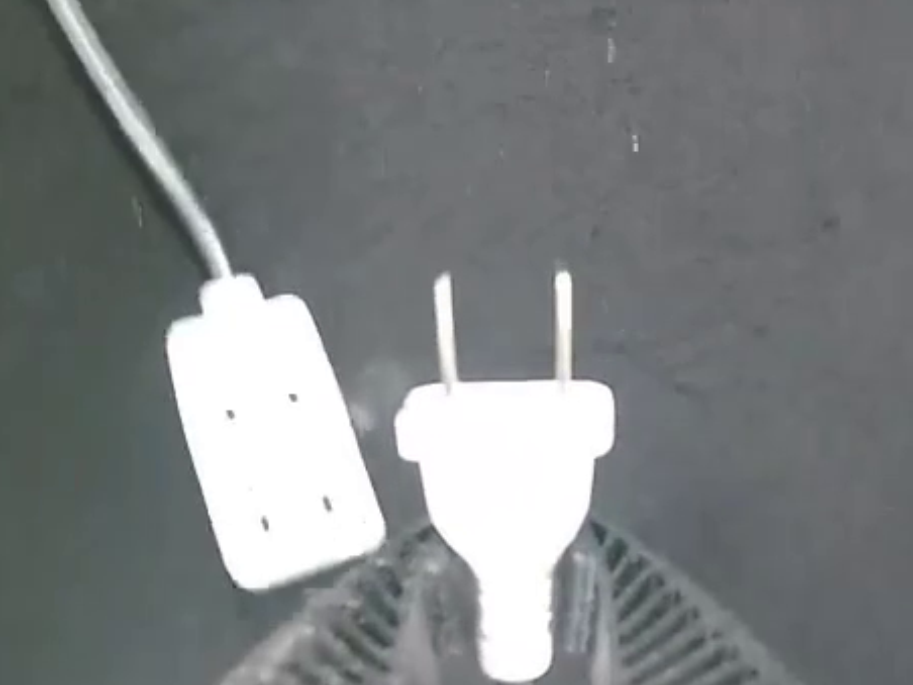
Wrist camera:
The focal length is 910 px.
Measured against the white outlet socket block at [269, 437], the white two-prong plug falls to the right in the image.
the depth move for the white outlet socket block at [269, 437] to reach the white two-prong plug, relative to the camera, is closer
